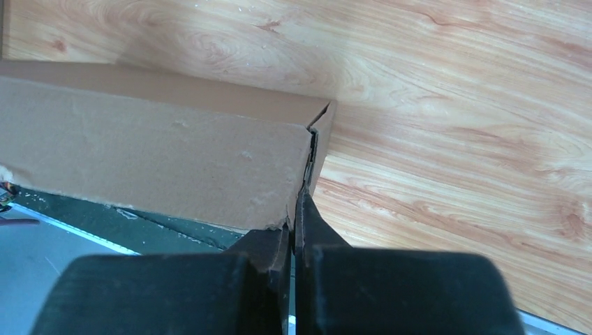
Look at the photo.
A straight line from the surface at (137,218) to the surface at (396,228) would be 32.4 centimeters long.
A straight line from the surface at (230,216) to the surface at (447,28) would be 27.4 centimeters long.
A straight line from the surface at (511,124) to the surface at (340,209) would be 18.8 centimeters long.
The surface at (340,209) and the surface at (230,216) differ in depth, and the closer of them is the surface at (230,216).
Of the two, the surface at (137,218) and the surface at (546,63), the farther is the surface at (137,218).
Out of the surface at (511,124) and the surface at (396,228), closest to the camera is the surface at (511,124).
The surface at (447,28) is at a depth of 27.5 centimeters.
